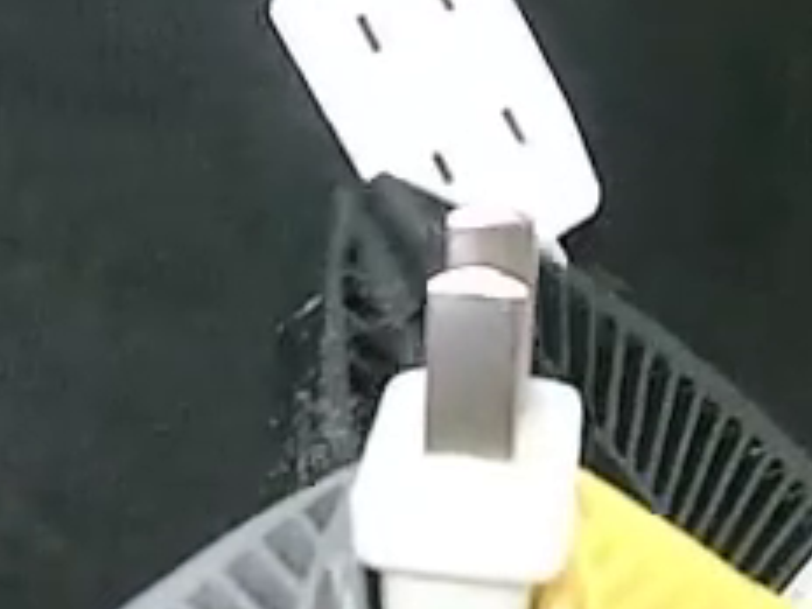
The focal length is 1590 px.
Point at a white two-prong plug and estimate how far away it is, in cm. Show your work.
Pixel: (474, 449)
Opposite edges: (356, 547), (558, 567)
Size in pixels = sqrt((558 - 356)**2 + (567 - 547)**2) = 203 px
True size ~ 1.5 cm
Depth = focal length * true size / size in pixels = 1590 * 1.5 / 203 = 11.7 cm
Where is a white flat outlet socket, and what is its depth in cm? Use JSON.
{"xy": [435, 71], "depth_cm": 24.2}
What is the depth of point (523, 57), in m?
0.246
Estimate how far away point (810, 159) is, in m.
0.274
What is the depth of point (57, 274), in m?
0.237
